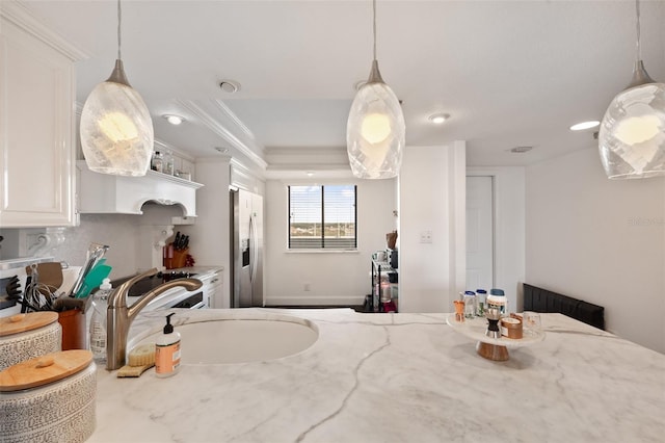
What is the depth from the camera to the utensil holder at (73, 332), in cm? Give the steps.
Edges: (72, 309), (72, 349)
Actual span parallel to the image plane ≈ 12.1 cm
Span in the image = 349 - 309 = 40 px
Focal length ≈ 260 px
Depth = focal length × actual span / span in the image = 260 × 12.1 / 40 = 78.7 cm
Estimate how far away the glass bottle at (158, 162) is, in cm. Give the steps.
Edges: (158, 150), (156, 171)
Actual span parallel to the image plane ≈ 17.2 cm
Span in the image = √((158 - 156)² + (171 - 150)²) = 21 px
Depth = focal length × actual span / span in the image = 260 × 17.2 / 21 = 213.0 cm
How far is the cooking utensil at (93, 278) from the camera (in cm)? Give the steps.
Edges: (107, 264), (78, 298)
Actual span parallel to the image plane ≈ 14.8 cm
Span in the image = √((107 - 78)² + (298 - 264)²) = 45 px
Depth = focal length × actual span / span in the image = 260 × 14.8 / 45 = 85.5 cm
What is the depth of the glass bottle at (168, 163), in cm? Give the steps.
Edges: (169, 152), (169, 174)
Actual span parallel to the image plane ≈ 20.1 cm
Span in the image = 174 - 152 = 22 px
Depth = focal length × actual span / span in the image = 260 × 20.1 / 22 = 237.5 cm
